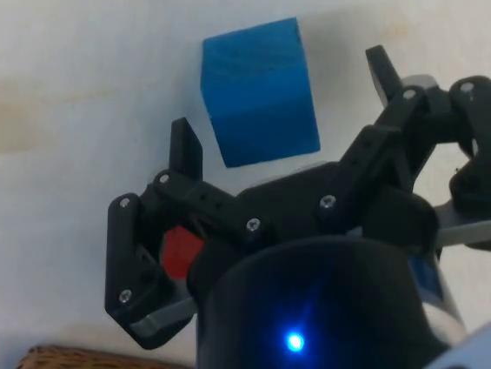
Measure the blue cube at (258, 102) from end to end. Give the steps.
True span ~ 6.7 cm
Opposite edges: (245, 29), (269, 159)
Span in pixels = sqrt((269 - 245)**2 + (159 - 29)**2) = 132 px
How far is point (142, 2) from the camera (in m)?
0.26
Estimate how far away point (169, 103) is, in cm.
30.1
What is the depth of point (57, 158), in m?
0.33
